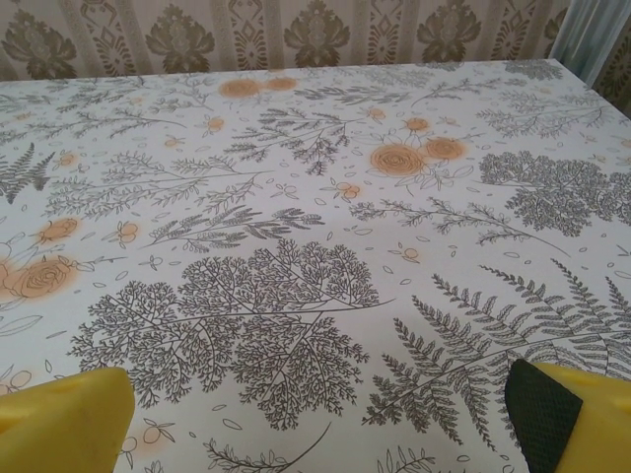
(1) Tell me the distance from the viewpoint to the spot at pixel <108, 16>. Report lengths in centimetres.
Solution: 37 cm
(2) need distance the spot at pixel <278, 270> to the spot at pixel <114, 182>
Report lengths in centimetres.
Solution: 15 cm
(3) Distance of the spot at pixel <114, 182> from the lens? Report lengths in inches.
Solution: 11 in
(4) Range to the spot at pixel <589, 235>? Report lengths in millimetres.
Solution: 237 mm
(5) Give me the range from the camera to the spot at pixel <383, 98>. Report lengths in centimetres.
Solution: 36 cm
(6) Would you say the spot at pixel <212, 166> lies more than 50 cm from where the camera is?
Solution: No
